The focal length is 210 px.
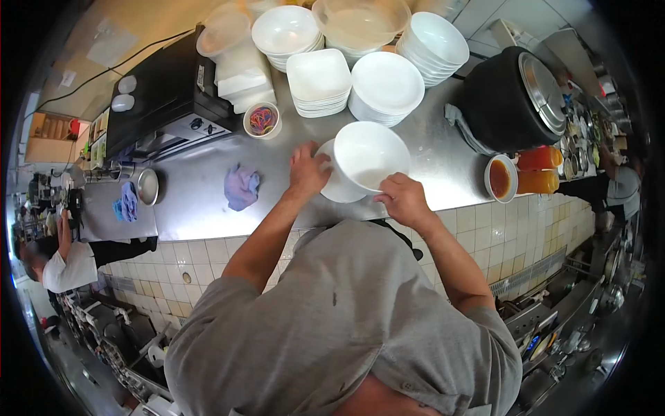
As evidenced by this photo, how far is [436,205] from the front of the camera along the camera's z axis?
642 millimetres

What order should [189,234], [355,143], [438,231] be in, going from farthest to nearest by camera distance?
1. [189,234]
2. [355,143]
3. [438,231]

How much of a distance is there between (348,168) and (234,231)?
0.455 m

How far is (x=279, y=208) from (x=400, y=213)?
27.5cm

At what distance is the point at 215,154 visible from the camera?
645mm

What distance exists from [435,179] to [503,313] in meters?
2.456

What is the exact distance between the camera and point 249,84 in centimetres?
47.9

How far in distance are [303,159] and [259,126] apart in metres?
0.173

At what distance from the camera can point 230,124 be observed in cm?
59.1

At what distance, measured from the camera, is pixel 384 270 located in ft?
0.957

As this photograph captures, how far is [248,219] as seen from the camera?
67.2 cm

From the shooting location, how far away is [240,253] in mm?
394

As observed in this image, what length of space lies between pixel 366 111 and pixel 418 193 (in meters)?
0.282

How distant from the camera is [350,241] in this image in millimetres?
368

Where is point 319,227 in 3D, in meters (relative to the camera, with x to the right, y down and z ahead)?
(-0.046, 0.067, 0.685)

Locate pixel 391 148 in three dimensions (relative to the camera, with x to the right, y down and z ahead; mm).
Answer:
(140, -141, 494)

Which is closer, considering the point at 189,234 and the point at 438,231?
the point at 438,231

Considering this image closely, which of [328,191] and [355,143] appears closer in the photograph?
[355,143]

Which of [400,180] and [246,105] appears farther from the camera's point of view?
[246,105]

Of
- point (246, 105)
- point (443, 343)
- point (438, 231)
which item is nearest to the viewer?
point (443, 343)

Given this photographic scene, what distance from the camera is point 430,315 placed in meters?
0.213

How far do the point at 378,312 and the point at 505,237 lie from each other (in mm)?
2402

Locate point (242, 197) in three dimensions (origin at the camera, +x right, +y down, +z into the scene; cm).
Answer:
(-28.4, -3.1, 61.9)
